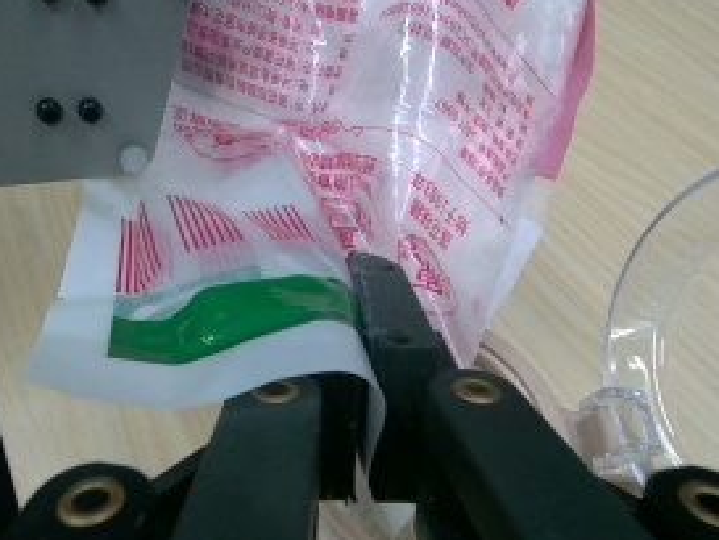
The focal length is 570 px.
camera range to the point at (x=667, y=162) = 36.6 centimeters
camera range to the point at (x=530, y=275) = 30.6 centimeters
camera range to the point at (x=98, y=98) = 9.6 centimeters
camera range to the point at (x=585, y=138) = 37.2 centimeters
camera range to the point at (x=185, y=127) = 14.2 centimeters
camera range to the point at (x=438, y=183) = 15.1 centimeters
